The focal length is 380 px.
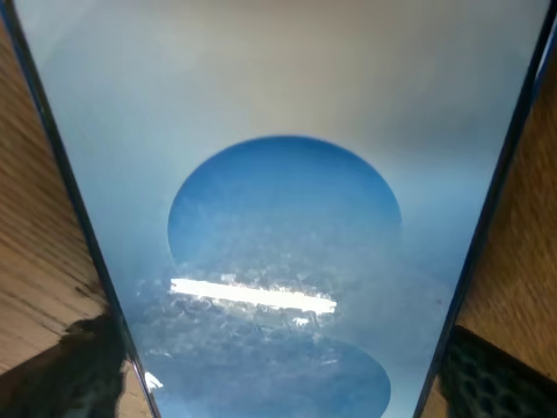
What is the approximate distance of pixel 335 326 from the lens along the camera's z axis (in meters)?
0.083

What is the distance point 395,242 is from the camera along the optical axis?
0.071 meters

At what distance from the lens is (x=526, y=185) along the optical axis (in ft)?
0.255

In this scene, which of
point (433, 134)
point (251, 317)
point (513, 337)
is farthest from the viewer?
point (513, 337)

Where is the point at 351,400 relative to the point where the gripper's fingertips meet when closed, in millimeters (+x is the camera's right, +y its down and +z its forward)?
(17, 16, 2)

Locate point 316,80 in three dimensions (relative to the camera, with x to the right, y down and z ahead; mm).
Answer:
(6, -19, 57)

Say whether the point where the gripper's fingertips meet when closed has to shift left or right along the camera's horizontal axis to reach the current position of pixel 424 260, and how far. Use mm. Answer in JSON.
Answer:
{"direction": "right", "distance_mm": 27}

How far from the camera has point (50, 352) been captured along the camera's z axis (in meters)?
0.076

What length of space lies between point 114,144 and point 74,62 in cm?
1.3

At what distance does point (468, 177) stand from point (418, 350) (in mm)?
44

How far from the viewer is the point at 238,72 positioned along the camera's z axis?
56mm

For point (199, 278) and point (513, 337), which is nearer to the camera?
point (199, 278)

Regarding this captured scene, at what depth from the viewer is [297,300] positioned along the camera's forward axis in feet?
0.259

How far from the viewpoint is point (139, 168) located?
0.064 meters

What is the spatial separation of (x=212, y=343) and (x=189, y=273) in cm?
2.1

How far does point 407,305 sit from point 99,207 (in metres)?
0.064

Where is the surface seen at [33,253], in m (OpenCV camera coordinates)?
(-0.056, 0.010, 0.087)

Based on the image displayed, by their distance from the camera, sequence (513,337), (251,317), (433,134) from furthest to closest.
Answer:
(513,337) > (251,317) > (433,134)

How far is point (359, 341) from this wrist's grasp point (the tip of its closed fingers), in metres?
0.020

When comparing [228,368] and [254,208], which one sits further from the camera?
[228,368]

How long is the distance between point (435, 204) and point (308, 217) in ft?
0.075

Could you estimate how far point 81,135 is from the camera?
0.203ft

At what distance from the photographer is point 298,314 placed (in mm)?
81

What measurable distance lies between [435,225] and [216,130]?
0.141 ft

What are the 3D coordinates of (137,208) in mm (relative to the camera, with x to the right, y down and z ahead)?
(-25, 0, 68)
